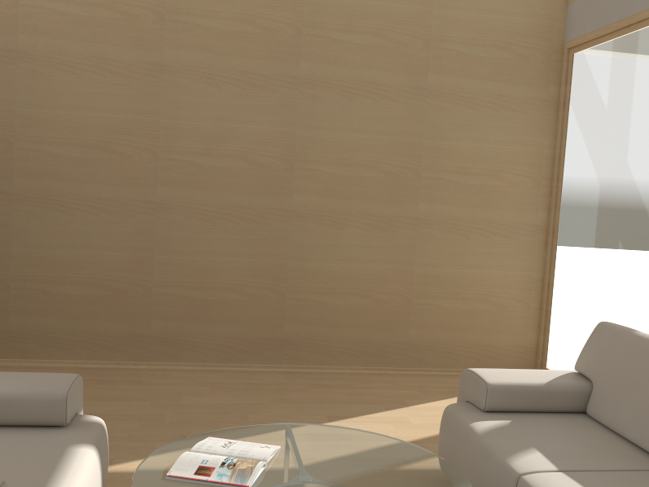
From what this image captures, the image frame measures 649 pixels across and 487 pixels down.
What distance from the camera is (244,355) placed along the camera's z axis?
5538 millimetres

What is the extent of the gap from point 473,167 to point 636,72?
1.39 meters

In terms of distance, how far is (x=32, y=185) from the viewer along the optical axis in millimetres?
5205

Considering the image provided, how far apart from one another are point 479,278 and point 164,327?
8.19ft

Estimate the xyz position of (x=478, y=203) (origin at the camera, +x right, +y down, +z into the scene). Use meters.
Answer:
(1.23, -0.32, 5.73)

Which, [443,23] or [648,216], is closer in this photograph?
[648,216]

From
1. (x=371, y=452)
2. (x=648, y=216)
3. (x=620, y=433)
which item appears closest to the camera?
(x=371, y=452)

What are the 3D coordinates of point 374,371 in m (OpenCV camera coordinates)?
(0.39, 1.01, 5.69)

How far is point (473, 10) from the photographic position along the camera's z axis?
5607mm

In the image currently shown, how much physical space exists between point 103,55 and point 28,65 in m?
0.52

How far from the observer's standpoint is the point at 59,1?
202 inches

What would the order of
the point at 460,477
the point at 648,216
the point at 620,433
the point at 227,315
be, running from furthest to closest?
the point at 227,315, the point at 648,216, the point at 620,433, the point at 460,477

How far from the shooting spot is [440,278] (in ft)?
18.8

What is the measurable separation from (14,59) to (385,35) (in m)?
2.69

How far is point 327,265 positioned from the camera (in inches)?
220

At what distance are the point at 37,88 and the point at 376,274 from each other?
2.83 meters

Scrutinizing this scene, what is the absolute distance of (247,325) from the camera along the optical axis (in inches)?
217

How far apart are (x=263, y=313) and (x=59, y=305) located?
4.88 ft

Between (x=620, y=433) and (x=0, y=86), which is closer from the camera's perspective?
(x=620, y=433)

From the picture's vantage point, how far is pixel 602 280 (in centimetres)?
505

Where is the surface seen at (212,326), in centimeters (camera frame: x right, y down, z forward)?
(-85, 63, 548)

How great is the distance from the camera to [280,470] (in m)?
2.62

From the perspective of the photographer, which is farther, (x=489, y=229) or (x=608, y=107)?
(x=489, y=229)
